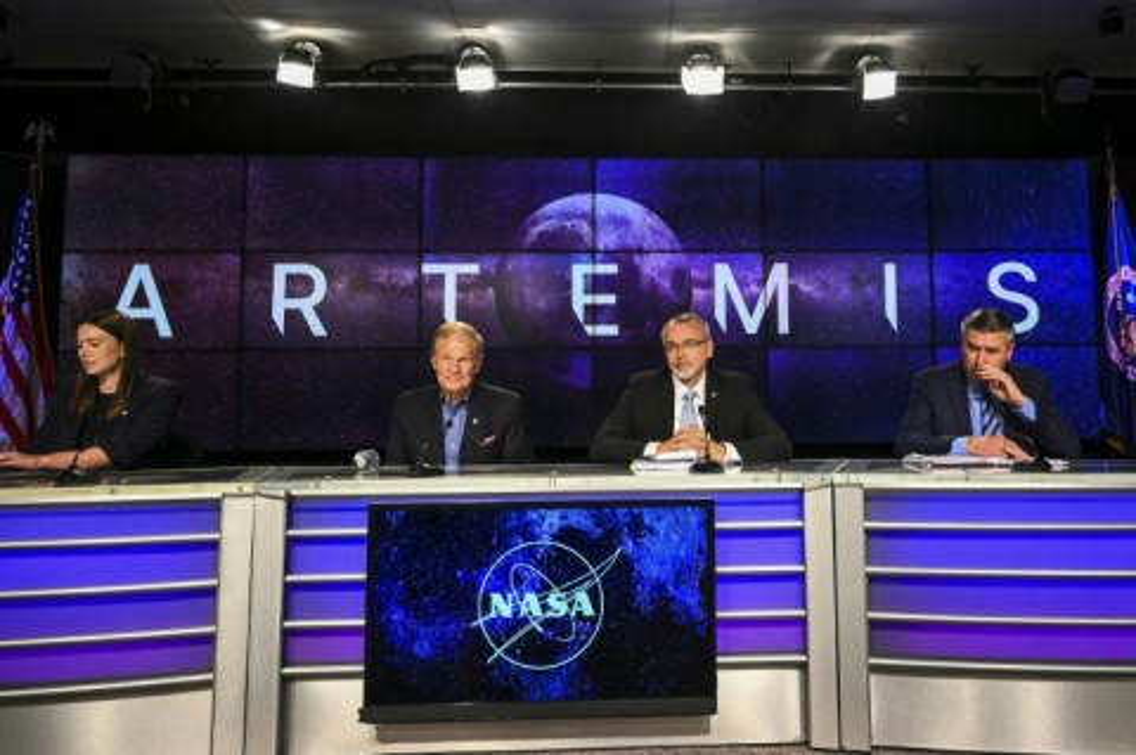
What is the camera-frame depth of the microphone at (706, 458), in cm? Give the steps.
Edges: (704, 404), (704, 473)
Real size parallel to the image plane ≈ 20.5 cm
Size in the image = 473 - 404 = 69 px
Focal length ≈ 820 px
Distance = focal length × real size / size in the image = 820 × 20.5 / 69 = 243.6 cm
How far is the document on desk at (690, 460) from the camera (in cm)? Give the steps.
Edges: (629, 464), (741, 464)
Real size parallel to the image plane ≈ 34.0 cm
Size in the image = 741 - 629 = 112 px
Distance = focal length × real size / size in the image = 820 × 34.0 / 112 = 248.9 cm
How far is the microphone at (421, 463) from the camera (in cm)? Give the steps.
Edges: (449, 417), (449, 473)
Real size parallel to the image plane ≈ 16.6 cm
Size in the image = 473 - 417 = 56 px
Distance = focal length × real size / size in the image = 820 × 16.6 / 56 = 243.1 cm
